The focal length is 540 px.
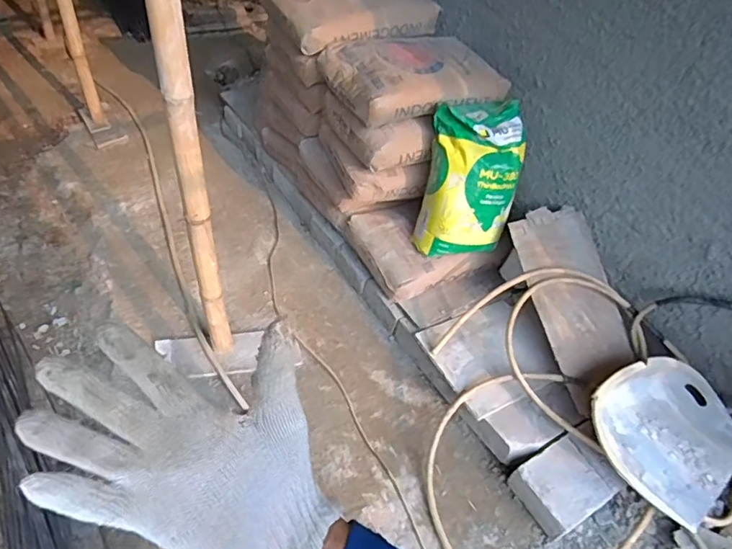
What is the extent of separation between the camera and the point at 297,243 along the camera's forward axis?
2153 mm

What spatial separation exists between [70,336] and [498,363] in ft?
4.684

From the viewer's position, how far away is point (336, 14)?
1.901 meters

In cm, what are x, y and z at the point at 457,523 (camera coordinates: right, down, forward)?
(24.9, 67.9, 148.0)

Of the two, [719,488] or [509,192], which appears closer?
[719,488]

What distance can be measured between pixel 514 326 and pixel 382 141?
72.7 centimetres

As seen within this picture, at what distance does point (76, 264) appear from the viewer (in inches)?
78.52

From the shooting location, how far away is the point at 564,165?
193.7cm

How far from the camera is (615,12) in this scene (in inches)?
66.73

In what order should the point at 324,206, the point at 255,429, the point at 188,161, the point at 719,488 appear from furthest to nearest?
the point at 324,206
the point at 719,488
the point at 188,161
the point at 255,429

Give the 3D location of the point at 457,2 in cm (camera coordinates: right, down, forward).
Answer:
(36.1, -108.7, 216.8)

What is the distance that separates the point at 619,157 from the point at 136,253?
68.35 inches

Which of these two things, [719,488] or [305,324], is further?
[305,324]

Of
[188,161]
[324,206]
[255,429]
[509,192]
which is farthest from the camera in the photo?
[324,206]

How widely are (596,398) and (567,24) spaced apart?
3.940ft

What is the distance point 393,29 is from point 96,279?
142.6cm

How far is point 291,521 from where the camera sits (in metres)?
0.345

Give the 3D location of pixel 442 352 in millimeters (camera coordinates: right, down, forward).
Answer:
(243, 250, 1730)

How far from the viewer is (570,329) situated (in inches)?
68.12

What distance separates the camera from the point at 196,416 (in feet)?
1.170

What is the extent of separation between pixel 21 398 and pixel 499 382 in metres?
1.457

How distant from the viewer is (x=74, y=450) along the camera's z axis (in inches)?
12.72

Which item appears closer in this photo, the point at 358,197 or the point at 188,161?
the point at 188,161
